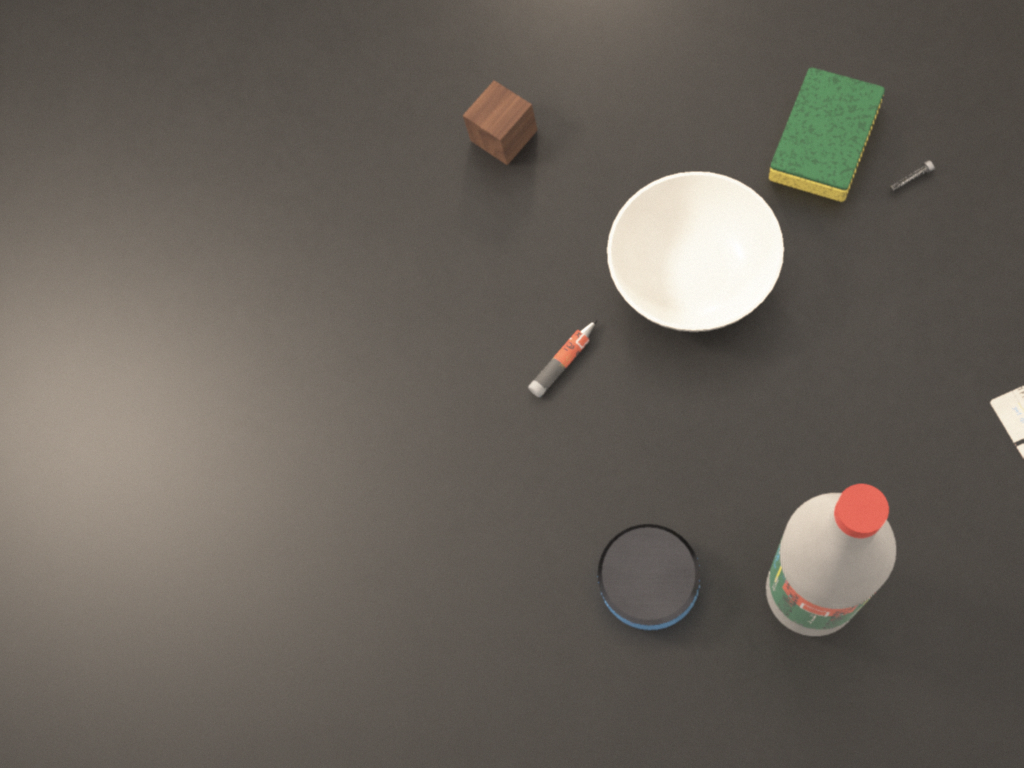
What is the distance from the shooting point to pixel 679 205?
111.0 cm

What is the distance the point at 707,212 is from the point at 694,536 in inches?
11.93

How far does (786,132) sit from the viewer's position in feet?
3.657

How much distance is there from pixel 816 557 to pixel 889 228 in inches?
16.69

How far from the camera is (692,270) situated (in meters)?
1.108

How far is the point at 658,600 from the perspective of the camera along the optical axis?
3.224 ft

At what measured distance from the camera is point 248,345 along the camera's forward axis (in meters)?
1.149

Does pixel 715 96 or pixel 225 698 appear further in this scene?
pixel 715 96

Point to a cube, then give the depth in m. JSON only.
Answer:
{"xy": [500, 122], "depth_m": 1.137}

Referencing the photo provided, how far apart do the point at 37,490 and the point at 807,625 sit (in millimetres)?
713

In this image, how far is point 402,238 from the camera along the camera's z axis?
1164 mm

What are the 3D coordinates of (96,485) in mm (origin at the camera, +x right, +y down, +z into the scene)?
(-391, 95, 1122)

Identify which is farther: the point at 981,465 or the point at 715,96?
the point at 715,96

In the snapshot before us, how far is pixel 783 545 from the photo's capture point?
32.91 inches

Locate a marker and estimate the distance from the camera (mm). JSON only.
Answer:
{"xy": [561, 360], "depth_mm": 1085}

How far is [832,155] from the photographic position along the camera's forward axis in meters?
1.101

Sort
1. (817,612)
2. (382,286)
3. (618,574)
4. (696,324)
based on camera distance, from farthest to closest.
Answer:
(382,286) → (696,324) → (618,574) → (817,612)

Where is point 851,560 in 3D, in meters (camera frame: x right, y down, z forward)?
(0.222, 0.115, 0.781)

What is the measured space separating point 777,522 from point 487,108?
1.553ft
